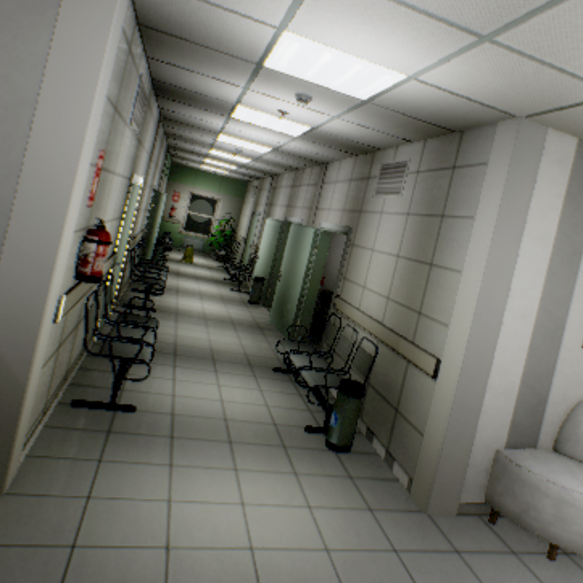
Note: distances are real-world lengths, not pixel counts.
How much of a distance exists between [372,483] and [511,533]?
1.18m

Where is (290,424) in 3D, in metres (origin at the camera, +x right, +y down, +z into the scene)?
(0.03, 1.35, 5.57)

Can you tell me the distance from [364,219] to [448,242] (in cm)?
243

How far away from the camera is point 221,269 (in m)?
17.9

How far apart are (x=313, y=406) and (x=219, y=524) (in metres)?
2.70

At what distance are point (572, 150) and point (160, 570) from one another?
4182mm

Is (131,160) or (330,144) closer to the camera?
(131,160)

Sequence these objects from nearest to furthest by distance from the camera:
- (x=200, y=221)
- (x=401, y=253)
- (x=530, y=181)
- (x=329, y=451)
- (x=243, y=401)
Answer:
(x=530, y=181)
(x=329, y=451)
(x=401, y=253)
(x=243, y=401)
(x=200, y=221)

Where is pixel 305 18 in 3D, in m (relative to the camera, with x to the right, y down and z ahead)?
(0.09, -1.71, 3.08)

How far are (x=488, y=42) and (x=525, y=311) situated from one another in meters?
2.32

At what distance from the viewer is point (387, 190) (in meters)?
6.32

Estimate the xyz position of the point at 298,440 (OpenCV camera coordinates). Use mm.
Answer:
(108, 1415, 5201)

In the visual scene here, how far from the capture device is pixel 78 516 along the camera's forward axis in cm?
349

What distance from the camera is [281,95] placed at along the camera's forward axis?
205 inches

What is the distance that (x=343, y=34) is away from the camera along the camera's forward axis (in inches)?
124

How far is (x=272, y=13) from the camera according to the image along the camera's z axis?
3152mm

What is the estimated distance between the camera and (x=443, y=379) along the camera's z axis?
428 centimetres

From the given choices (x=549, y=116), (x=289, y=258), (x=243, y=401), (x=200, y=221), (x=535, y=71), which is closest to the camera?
(x=535, y=71)

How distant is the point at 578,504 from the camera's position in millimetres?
3713

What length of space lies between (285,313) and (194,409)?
438 centimetres

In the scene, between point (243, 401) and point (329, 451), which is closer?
point (329, 451)

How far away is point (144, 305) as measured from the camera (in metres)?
9.38

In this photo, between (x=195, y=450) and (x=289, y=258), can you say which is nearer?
(x=195, y=450)
